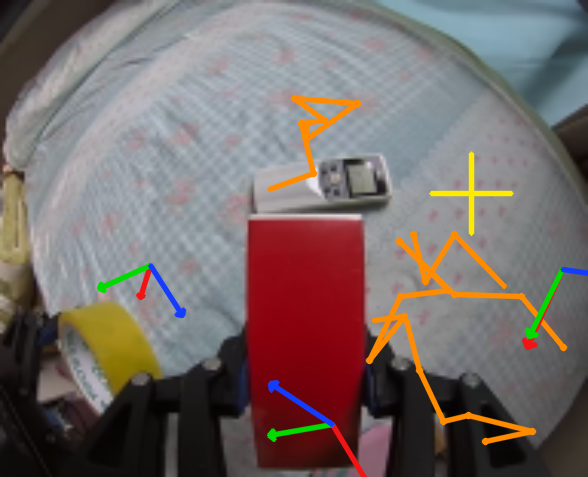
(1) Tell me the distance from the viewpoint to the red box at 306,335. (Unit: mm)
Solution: 77 millimeters.
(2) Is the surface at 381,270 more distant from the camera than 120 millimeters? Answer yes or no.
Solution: Yes.
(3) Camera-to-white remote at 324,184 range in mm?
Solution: 264 millimeters.
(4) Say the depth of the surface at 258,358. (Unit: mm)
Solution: 76 millimeters.
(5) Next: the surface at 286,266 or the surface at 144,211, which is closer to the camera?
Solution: The surface at 286,266.
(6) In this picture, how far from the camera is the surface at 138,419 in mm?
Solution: 44 millimeters.
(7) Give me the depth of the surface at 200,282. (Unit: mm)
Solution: 280 millimeters.
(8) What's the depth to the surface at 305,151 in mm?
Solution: 290 millimeters.
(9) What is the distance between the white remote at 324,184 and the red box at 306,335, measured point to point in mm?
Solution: 209 millimeters.
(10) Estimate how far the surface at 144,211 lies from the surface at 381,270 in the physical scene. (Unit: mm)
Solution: 327 millimeters.
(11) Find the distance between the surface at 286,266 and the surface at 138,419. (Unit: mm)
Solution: 69 millimeters.
